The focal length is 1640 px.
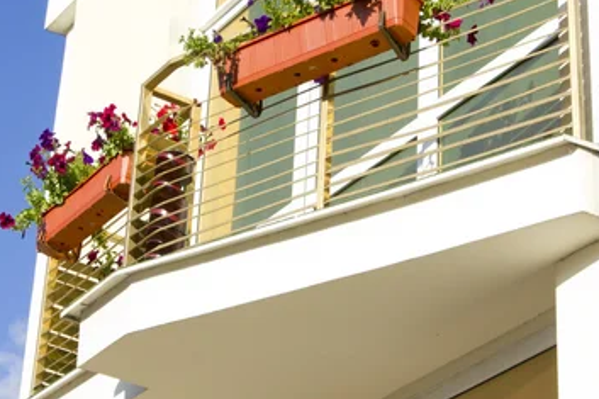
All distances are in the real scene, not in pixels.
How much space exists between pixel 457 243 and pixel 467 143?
67 cm

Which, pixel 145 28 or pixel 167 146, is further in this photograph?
pixel 145 28

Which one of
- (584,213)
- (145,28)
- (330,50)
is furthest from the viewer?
(145,28)

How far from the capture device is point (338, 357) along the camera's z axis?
26.1 feet

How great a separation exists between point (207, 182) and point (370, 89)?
1.40 meters

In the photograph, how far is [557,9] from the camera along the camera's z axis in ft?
25.8

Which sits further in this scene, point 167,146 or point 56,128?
point 56,128

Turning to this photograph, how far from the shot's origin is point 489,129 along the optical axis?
808cm

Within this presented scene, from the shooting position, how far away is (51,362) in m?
10.4

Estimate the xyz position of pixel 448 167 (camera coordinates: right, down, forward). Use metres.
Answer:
(0.67, -0.14, 7.38)

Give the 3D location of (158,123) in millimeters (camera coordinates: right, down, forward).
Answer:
(-773, -419, 9014)

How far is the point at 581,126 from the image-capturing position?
7064mm

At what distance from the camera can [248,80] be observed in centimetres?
822

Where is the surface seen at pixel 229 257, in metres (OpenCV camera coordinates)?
(-0.33, 0.27, 7.78)

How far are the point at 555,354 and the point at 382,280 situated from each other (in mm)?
822

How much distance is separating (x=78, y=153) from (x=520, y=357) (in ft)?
11.5

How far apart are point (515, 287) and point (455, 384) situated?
807mm

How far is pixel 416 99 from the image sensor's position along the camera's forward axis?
28.7ft

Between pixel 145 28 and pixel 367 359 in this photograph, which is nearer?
pixel 367 359

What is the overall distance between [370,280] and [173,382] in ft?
5.46

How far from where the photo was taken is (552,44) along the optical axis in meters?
7.75

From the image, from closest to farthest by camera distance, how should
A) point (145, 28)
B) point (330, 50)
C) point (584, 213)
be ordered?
point (584, 213)
point (330, 50)
point (145, 28)

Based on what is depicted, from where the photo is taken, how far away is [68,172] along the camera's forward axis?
9.81 meters
